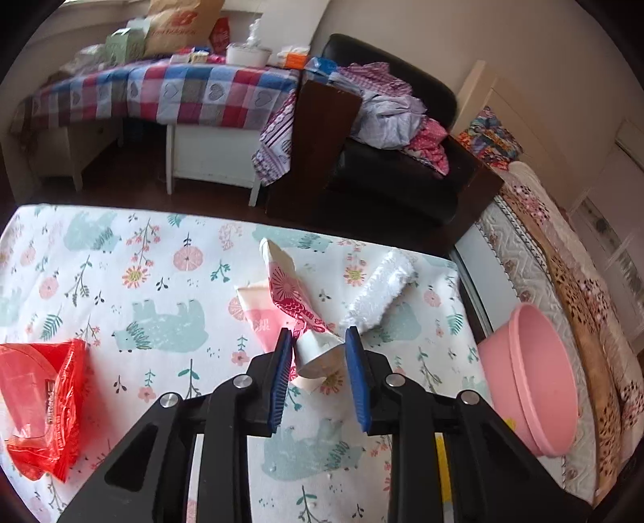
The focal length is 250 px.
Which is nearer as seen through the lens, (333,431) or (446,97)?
(333,431)

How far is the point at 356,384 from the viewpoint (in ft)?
0.285

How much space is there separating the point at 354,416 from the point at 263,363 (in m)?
0.095

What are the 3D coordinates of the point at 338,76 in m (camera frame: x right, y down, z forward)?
(0.063, -0.699, 0.677)

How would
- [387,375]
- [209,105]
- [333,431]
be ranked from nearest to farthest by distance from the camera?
1. [387,375]
2. [333,431]
3. [209,105]

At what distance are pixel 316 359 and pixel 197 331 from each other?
0.082m

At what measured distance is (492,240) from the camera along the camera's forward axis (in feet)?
3.039

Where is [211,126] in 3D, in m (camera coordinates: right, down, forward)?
(-0.354, -0.477, 0.644)

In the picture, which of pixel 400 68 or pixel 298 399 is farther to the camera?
pixel 400 68

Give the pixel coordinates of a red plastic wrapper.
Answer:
(41,402)

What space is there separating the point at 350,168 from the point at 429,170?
417 millimetres

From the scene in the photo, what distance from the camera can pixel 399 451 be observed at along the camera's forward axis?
0.050m

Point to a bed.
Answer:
(563, 257)

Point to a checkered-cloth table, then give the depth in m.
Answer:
(161, 92), 0.488 m

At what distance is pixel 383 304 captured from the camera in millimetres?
196

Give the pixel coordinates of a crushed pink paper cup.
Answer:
[290,309]

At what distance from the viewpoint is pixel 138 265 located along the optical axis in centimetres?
15.2

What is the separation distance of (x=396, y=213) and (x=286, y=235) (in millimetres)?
827

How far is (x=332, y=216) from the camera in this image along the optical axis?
0.931 meters

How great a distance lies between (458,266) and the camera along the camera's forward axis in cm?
113.4

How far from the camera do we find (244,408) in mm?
68
